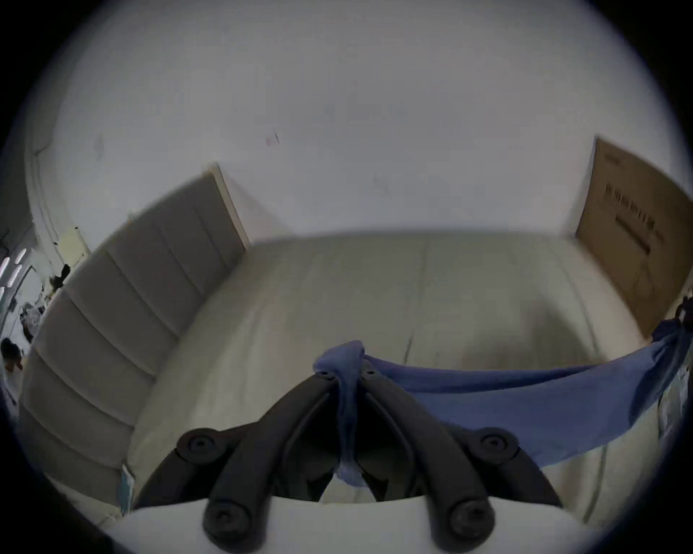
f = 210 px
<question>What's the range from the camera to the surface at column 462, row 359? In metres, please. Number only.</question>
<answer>0.310</answer>
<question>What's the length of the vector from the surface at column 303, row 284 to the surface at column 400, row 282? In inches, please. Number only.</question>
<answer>9.7</answer>
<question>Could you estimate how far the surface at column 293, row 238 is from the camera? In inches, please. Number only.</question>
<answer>29.4</answer>
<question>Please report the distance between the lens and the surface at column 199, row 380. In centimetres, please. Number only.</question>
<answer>34.5</answer>
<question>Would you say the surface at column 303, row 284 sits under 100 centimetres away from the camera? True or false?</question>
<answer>True</answer>
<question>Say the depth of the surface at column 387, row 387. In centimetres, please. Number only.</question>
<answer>8.0</answer>
